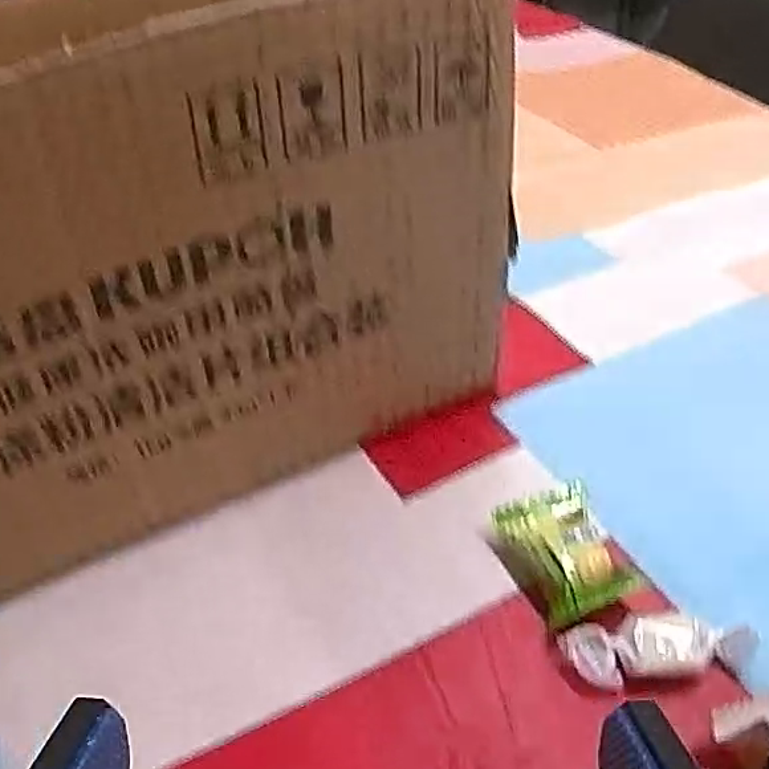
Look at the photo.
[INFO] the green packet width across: 0.027 meters.
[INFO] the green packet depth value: 0.223 meters.
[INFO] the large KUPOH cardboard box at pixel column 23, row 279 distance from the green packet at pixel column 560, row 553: 0.157 meters.
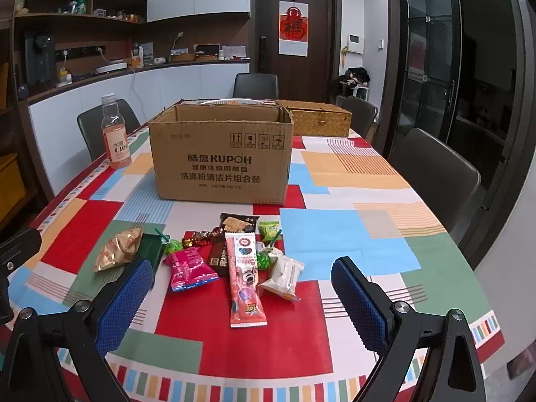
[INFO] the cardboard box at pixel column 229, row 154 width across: 0.227 meters.
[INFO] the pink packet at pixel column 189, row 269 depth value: 0.258 meters.
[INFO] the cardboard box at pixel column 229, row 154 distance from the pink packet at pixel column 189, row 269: 0.184 meters.
